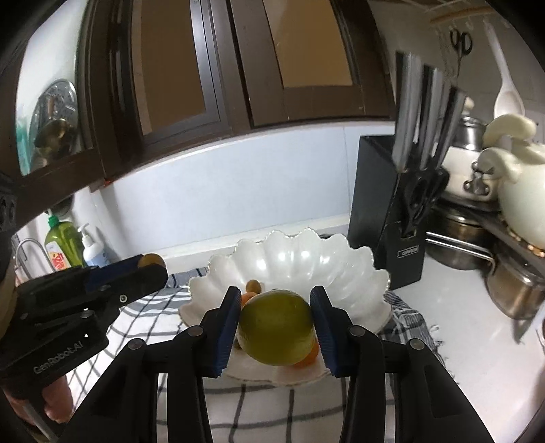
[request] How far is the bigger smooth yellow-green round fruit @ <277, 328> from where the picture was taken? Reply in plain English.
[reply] Roughly 9.9 centimeters.
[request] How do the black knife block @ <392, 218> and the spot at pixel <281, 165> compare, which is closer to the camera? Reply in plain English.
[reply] That's the black knife block @ <392, 218>.
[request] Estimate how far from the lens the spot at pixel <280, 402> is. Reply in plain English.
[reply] That's 18.2 centimeters.
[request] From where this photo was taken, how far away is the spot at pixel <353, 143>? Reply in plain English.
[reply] I'd say 37.1 centimeters.
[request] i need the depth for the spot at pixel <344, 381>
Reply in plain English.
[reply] It's about 19.1 centimeters away.
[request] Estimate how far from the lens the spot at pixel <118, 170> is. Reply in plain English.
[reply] 36.4 centimeters or so.
